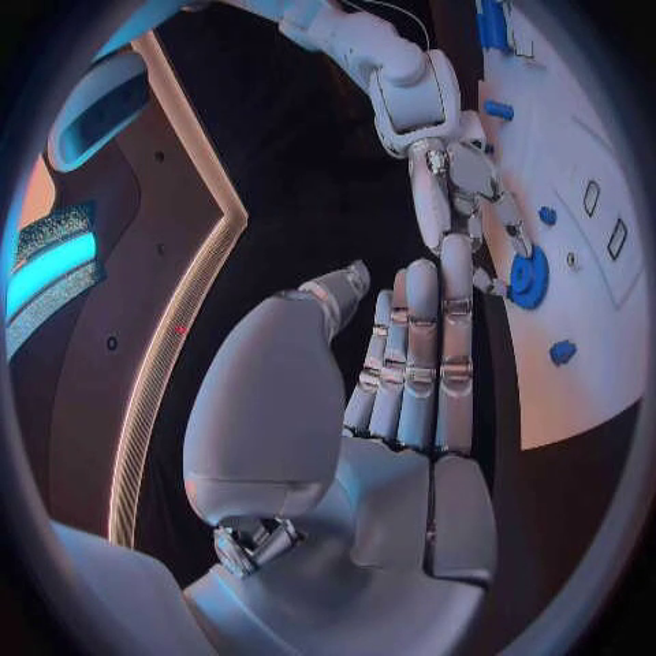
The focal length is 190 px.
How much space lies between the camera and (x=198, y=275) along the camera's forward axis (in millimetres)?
951

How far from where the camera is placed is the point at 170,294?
834 millimetres

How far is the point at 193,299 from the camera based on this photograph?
93.3cm

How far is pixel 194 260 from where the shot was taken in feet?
3.058

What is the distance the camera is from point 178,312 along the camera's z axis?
0.862m

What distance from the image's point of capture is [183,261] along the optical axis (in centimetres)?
87.9

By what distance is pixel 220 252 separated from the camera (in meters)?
1.053

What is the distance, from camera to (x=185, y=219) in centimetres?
84.0
